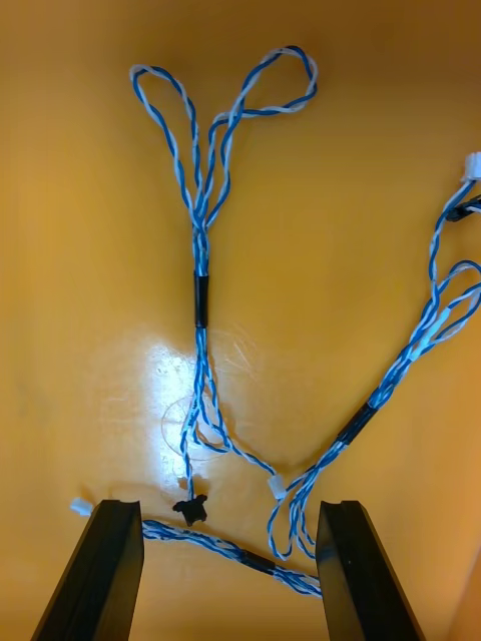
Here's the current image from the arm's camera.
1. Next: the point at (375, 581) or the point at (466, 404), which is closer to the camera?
The point at (375, 581).
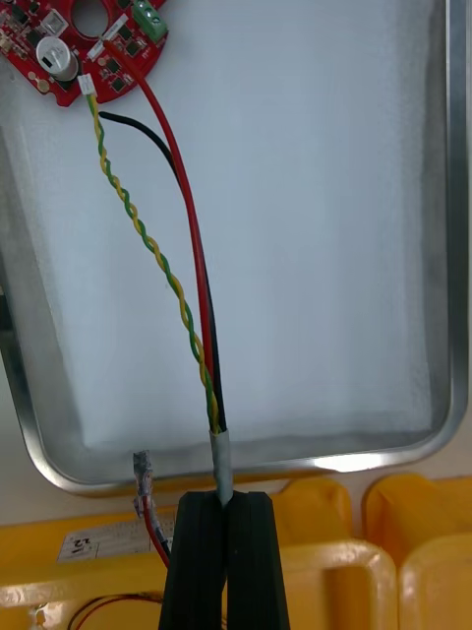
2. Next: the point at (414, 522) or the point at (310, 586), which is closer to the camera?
The point at (414, 522).
